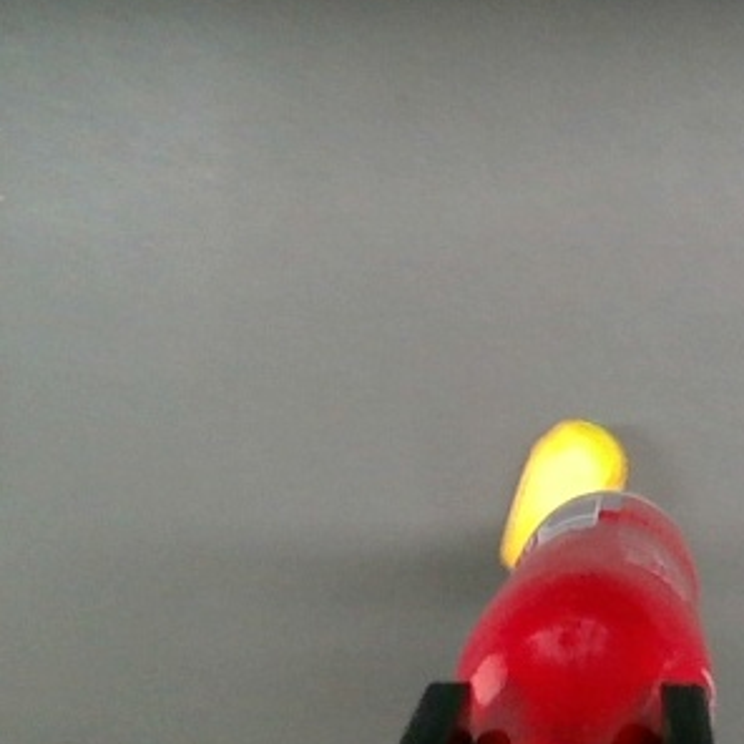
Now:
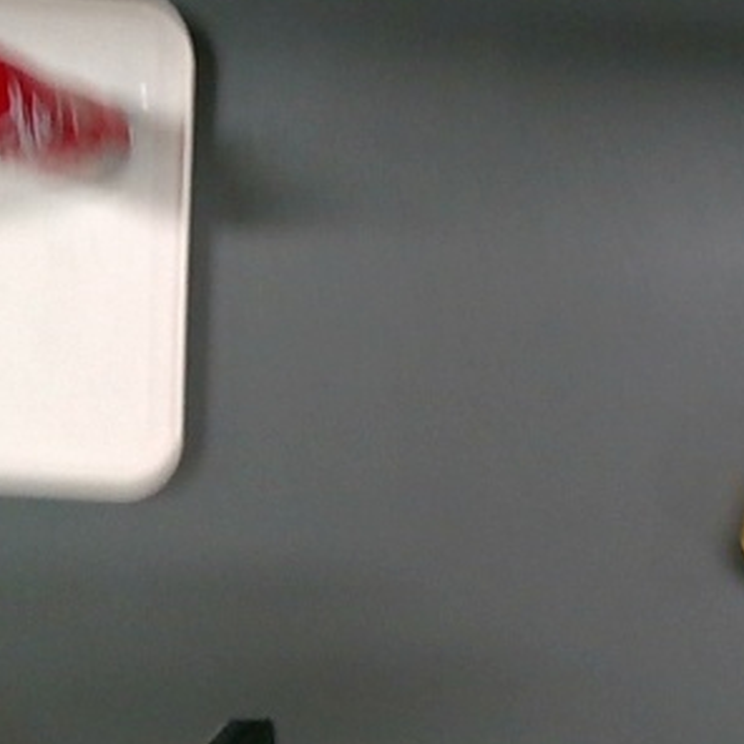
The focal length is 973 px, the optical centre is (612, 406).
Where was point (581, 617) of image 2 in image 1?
[349, 630]
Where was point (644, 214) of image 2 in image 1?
[378, 174]
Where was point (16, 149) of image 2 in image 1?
out of view
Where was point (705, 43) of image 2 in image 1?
out of view
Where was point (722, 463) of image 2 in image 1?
[489, 453]
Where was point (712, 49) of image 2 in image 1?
out of view
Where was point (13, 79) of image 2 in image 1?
out of view
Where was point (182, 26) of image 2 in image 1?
out of view
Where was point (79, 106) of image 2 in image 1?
out of view
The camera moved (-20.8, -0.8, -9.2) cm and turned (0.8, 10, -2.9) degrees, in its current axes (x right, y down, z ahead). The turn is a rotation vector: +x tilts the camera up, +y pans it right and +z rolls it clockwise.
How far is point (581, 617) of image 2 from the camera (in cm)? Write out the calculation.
In image 1: (349, 630)
Lens distortion: small
Without the rotation = (349, 630) rotated by (-0.8, -10, 2.9) degrees = (142, 641)
Shift in x = 142 − 581 = -439 px
Pixels from centre = 142 − 612 = -470 px
Depth = (focal length × move right − pixels from centre × move ahead) ÷ shift = (973 × (-20.8) − (-470) × (-9.2)) ÷ (-439) = (-20238.4 − 4324) ÷ (-439) = -24562.4 ÷ (-439) = 56.0 cm
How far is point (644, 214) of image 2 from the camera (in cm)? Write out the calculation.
In image 1: (378, 174)
Lens distortion: small
Without the rotation = (378, 174) rotated by (-0.8, -10, 2.9) degrees = (202, 158)
Shift in x = 202 − 644 = -442 px
Pixels from centre = 202 − 612 = -410 px
Depth = (focal length × move right − pixels from centre × move ahead) ÷ shift = (973 × (-20.8) − (-410) × (-9.2)) ÷ (-442) = (-20238.4 − 3772) ÷ (-442) = -24010.4 ÷ (-442) = 54.3 cm
